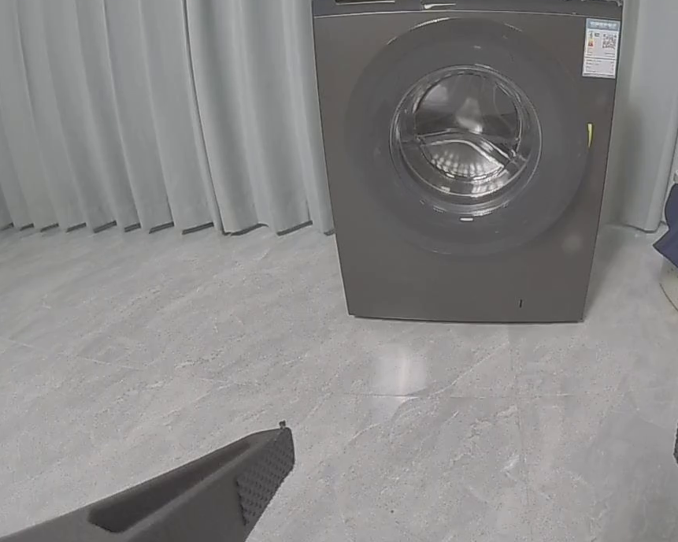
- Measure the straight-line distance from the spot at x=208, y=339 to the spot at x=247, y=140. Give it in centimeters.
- about 73.4 centimeters
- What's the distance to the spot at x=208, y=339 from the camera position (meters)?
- about 1.112 meters
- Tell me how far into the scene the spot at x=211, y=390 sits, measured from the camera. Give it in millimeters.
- about 948 millimeters
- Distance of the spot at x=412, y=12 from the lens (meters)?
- about 0.653 meters
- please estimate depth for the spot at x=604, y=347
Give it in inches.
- about 32.2 inches
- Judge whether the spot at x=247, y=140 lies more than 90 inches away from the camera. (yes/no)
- no
